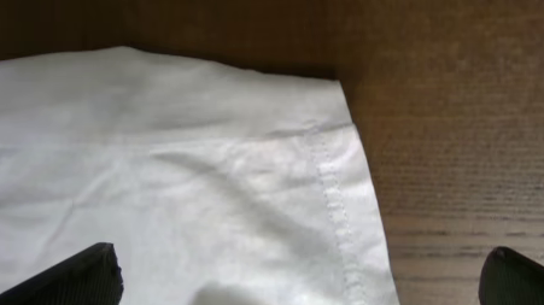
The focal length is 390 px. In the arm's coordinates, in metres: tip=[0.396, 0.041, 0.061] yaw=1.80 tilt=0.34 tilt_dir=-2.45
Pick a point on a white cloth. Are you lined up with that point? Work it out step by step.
White cloth: at (185, 159)
Going straight down, the gripper lands at: (327, 185)
Gap right in the picture ≈ -0.064 m
Gap up in the picture ≈ 0.008 m
Picture right, in the arm's axes = (cos(yaw), sin(yaw)) = (cos(1.80), sin(1.80)) = (-0.227, 0.974)
Picture up, in the arm's axes = (-sin(yaw), cos(yaw)) = (-0.974, -0.227)
Move = gap right × picture right + gap up × picture up = -0.064 × (-0.227, 0.974) + 0.008 × (-0.974, -0.227) = (0.007, -0.064) m
New position = tip + move = (0.396, 0.041) + (0.007, -0.064) = (0.403, -0.023) m
Distance to move = √(0.007² + (-0.064)²) = 0.064 m
Lined up (within 0.02 m)? 0.064 ≥ 0.02, so no
